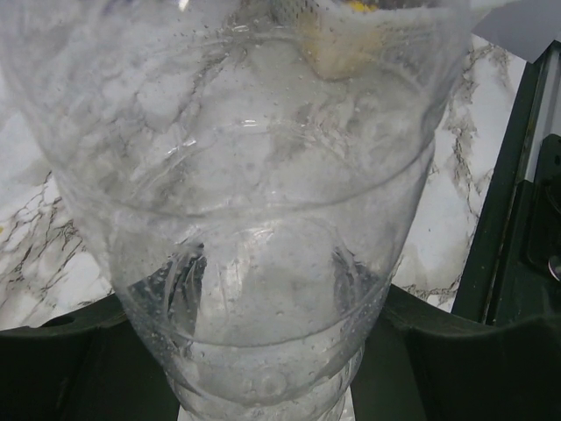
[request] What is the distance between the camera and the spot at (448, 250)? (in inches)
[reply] 12.4
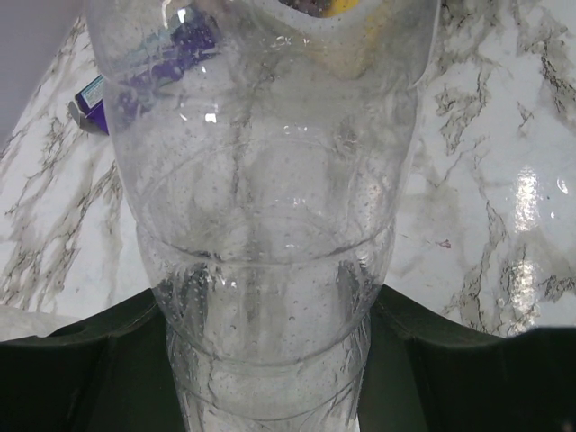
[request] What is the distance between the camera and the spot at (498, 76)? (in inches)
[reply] 12.3
